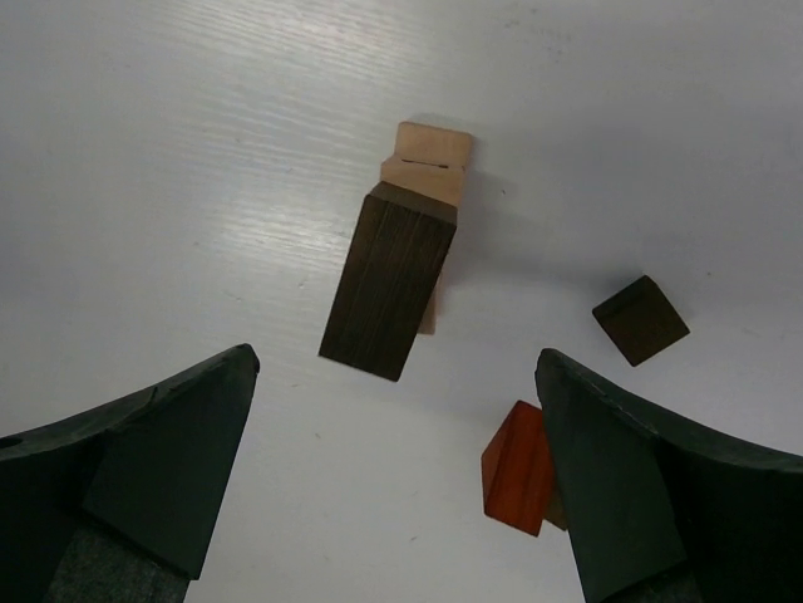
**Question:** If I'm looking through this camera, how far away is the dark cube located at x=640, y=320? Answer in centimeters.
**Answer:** 21.8 cm

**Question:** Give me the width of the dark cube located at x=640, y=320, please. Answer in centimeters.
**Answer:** 2.9 cm

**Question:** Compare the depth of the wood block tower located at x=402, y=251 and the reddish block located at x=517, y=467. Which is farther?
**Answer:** the reddish block

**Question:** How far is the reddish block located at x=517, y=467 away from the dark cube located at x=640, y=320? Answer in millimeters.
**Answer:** 92 mm

